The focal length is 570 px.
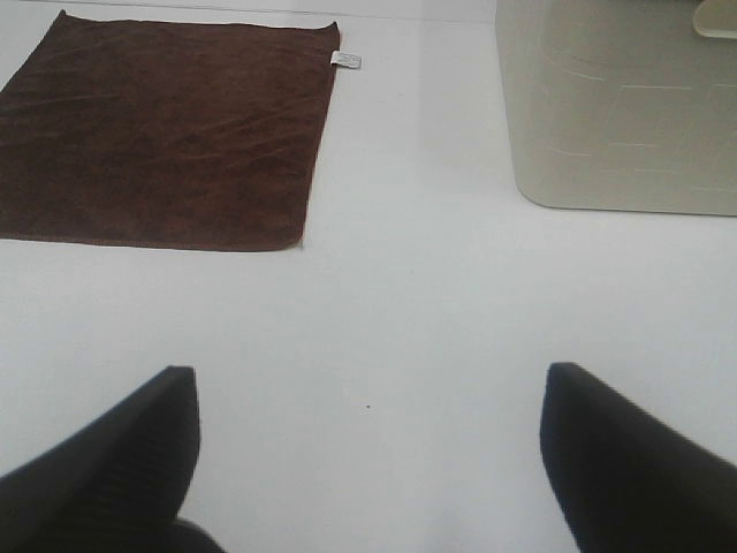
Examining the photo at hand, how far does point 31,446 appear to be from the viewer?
13.95 inches

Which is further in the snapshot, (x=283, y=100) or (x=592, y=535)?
(x=283, y=100)

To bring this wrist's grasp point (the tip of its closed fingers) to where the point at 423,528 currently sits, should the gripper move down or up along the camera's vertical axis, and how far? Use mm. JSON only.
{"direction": "down", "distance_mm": 121}

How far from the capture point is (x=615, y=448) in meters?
0.091

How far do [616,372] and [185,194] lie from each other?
1.183 feet

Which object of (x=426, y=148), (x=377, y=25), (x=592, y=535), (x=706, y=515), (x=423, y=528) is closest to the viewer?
(x=706, y=515)

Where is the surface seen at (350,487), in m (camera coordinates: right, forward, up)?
(-0.011, 0.339, -0.135)

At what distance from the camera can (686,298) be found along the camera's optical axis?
1.396 ft

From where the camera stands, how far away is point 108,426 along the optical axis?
9.1cm

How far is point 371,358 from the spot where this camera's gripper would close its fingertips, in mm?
275

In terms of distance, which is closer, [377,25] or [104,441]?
[104,441]

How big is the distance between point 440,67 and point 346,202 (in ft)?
0.719

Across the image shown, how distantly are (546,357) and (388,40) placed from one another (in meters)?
0.410

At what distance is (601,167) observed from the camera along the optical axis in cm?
44.5

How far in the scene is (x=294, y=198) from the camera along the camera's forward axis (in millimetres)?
489

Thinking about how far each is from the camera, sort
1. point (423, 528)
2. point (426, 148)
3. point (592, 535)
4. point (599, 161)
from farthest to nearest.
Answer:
point (426, 148) > point (599, 161) > point (423, 528) > point (592, 535)

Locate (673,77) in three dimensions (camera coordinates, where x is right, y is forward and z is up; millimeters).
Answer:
(199, 382, 117)

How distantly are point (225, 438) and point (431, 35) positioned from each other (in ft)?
1.614

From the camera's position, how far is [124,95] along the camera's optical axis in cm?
57.6

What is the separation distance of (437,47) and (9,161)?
0.435m

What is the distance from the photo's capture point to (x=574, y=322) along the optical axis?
413 millimetres

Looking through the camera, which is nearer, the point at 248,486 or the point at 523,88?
the point at 248,486

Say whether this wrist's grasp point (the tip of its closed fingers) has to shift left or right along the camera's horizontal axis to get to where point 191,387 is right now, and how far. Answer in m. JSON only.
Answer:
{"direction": "left", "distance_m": 0.035}

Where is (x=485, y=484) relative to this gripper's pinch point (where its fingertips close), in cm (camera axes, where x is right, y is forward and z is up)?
(6.8, 22.0, -10.2)

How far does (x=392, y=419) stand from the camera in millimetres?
365

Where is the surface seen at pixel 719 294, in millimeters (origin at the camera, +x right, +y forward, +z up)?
(258, 429, -28)

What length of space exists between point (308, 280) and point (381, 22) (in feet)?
1.234
